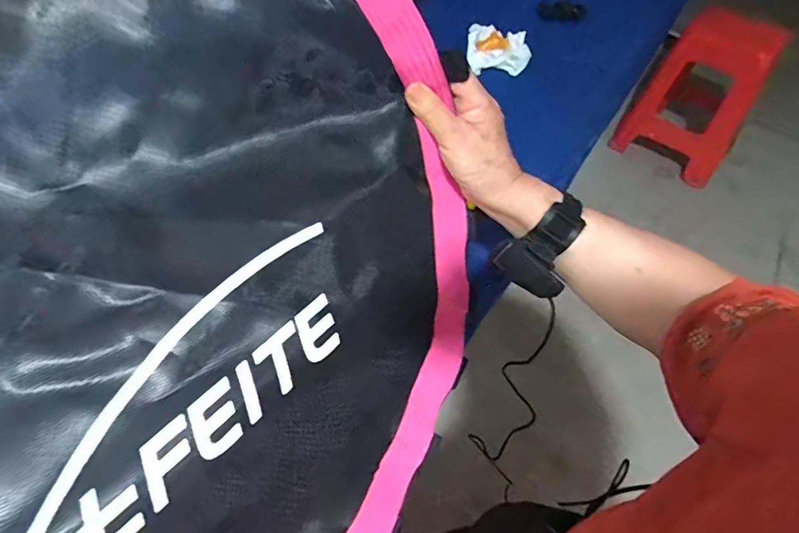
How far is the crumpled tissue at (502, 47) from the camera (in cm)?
95.5
